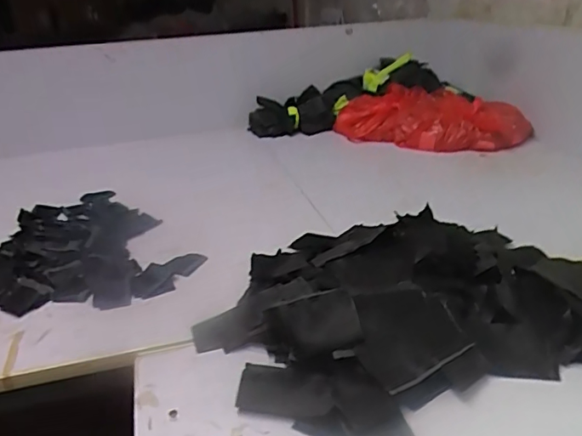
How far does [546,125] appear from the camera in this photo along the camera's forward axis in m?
1.14

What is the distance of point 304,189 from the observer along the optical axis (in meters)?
1.46

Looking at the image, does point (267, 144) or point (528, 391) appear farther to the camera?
point (267, 144)

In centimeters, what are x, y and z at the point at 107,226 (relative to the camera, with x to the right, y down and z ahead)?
(-30.0, 1.4, 84.6)

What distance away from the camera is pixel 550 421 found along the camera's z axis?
1.506 ft

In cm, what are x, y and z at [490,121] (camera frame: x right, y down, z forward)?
(44.0, -21.2, 115.2)

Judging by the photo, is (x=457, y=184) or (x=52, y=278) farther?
(x=457, y=184)

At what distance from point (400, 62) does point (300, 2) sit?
1445 mm

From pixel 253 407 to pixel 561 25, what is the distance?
1.06m

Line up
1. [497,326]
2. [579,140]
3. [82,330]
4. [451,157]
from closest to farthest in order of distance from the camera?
1. [497,326]
2. [82,330]
3. [579,140]
4. [451,157]

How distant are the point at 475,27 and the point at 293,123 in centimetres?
60.4

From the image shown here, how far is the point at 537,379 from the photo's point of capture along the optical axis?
49.9cm

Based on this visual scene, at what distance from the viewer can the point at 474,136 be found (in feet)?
3.72

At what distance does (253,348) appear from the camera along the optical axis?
0.56 m

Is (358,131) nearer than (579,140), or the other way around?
(579,140)

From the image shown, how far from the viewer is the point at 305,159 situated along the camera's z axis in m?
1.41

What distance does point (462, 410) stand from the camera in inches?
18.50

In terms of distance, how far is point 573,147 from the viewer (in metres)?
1.03

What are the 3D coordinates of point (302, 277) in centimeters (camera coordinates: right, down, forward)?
(1.4, 7.0, 61.5)

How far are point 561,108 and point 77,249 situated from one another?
98.4cm

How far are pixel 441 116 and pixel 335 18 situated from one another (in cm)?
124.5

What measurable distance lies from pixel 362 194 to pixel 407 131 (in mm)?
303

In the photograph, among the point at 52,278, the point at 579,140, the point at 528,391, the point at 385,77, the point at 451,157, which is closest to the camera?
the point at 528,391
